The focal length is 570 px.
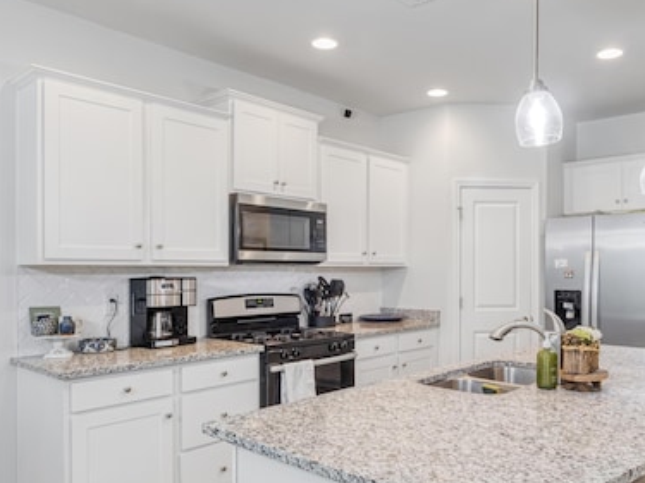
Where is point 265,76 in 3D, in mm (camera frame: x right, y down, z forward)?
(-377, -1133, 4137)

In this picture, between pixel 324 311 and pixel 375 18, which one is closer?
pixel 375 18

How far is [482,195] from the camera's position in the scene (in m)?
4.60

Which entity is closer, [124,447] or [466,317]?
[124,447]

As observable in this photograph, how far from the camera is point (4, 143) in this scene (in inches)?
119

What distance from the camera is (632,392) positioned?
188 centimetres

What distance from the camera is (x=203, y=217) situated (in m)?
3.41

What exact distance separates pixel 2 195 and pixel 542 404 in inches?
107

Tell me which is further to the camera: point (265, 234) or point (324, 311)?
point (324, 311)

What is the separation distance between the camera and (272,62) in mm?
3858

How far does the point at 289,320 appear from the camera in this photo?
413 centimetres

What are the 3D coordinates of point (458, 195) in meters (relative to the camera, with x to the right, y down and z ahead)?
(1.11, -0.37, 4.61)

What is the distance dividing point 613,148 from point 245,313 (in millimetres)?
3488

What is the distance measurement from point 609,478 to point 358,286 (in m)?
3.73

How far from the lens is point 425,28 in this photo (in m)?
3.28

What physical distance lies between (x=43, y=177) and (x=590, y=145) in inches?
171

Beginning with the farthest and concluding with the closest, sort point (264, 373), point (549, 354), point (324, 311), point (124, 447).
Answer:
point (324, 311)
point (264, 373)
point (124, 447)
point (549, 354)

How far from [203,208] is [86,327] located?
90cm

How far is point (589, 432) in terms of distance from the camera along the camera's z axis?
1.44 meters

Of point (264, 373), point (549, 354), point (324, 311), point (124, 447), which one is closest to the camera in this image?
point (549, 354)

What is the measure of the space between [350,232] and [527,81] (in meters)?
1.69

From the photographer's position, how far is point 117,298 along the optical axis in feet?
10.9

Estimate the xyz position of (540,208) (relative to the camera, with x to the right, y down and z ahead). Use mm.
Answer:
(1774, -261, 4528)
